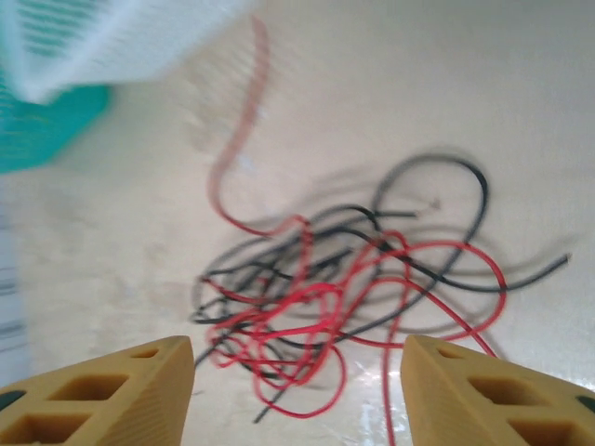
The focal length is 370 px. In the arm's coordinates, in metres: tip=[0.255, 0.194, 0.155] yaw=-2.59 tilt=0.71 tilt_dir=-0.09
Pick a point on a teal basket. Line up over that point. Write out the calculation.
Teal basket: at (35, 132)
Spot straight below the gripper: (440, 265)
Gap right in the image ~ -0.377 m
Gap up in the image ~ 0.108 m
Image right, in the arm's axes = (cos(yaw), sin(yaw)) = (cos(-2.59), sin(-2.59)) = (-0.852, -0.524)
Image up, in the arm's axes = (-sin(yaw), cos(yaw)) = (0.524, -0.852)
Move = gap right * image right + gap up * image up = -0.377 * (-0.852, -0.524) + 0.108 * (0.524, -0.852) = (0.378, 0.106) m
New position = tip + move = (0.255, 0.194) + (0.378, 0.106) = (0.633, 0.300) m
Distance to move = sqrt(0.378**2 + 0.106**2) = 0.393 m
Lined up before the move (within 0.02 m)? 0.393 >= 0.02, so no
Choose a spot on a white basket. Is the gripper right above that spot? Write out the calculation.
White basket: at (85, 48)
Spot straight below the gripper: (440, 265)
Gap right in the image ~ -0.186 m
Gap up in the image ~ 0.132 m
Image right, in the arm's axes = (cos(yaw), sin(yaw)) = (cos(-2.59), sin(-2.59)) = (-0.852, -0.524)
Image up, in the arm's axes = (-sin(yaw), cos(yaw)) = (0.524, -0.852)
Move = gap right * image right + gap up * image up = -0.186 * (-0.852, -0.524) + 0.132 * (0.524, -0.852) = (0.228, -0.015) m
New position = tip + move = (0.255, 0.194) + (0.228, -0.015) = (0.483, 0.179) m
Distance to move = sqrt(0.228**2 + (-0.015)**2) = 0.228 m
Lined up (within 0.02 m)? 0.228 >= 0.02, so no
